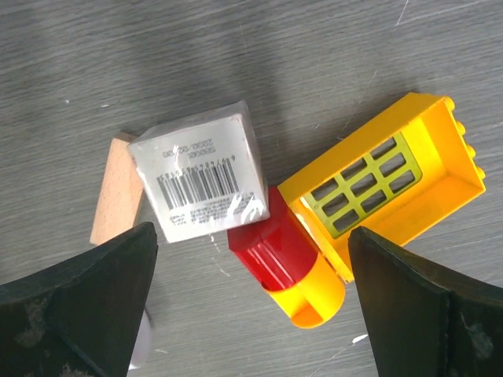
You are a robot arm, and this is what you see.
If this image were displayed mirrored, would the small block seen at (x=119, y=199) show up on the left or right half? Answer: Right.
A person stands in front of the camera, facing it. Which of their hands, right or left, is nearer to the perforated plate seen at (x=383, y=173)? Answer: Left.
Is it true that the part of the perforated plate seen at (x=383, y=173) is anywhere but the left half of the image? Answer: Yes.
